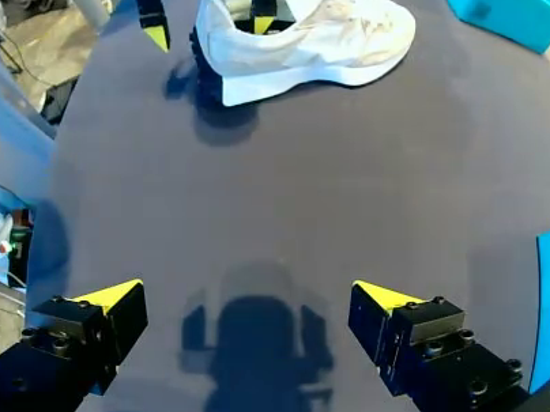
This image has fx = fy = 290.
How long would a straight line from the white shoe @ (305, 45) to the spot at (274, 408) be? 13.4 inches
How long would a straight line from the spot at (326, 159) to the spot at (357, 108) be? 3.1 inches
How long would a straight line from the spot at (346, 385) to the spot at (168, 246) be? 8.5 inches
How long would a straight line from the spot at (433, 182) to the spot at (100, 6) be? 72.5 inches
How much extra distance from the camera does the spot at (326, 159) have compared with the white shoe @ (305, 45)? 1.9 inches
